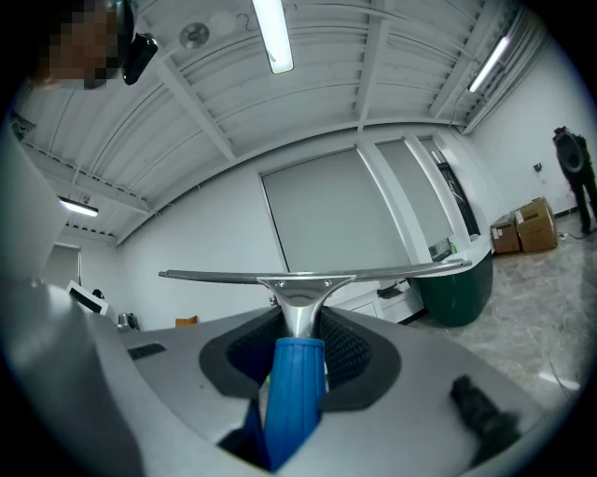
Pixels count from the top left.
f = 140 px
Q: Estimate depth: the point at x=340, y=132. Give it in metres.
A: ~1.858 m.
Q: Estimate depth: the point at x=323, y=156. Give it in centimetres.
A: ~201.0 cm.
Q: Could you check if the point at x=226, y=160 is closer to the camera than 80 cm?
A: No.
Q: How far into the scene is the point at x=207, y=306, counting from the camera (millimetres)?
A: ~1603 mm.
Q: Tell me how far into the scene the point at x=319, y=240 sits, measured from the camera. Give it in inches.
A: ~70.6 in.
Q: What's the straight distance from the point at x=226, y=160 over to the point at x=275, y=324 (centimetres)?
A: ~227.3 cm.
